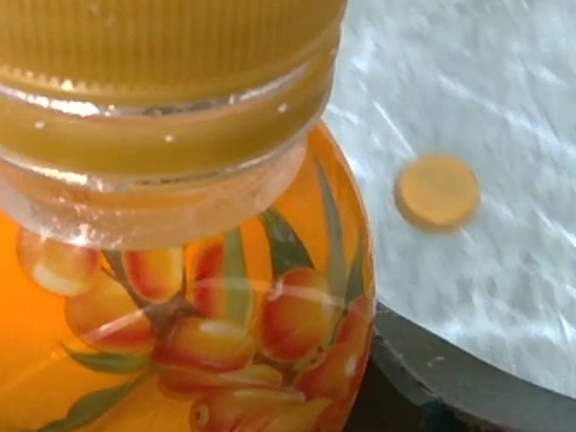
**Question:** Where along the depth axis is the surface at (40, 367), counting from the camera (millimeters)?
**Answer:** Roughly 66 millimeters

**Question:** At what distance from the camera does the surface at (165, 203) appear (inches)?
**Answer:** Roughly 2.4 inches

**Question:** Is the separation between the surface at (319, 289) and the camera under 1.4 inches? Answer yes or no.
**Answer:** No

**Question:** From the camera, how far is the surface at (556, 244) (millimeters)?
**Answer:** Roughly 357 millimeters

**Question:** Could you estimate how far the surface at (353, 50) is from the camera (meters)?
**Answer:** Roughly 0.405 meters

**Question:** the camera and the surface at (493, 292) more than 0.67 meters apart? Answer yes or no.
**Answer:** No

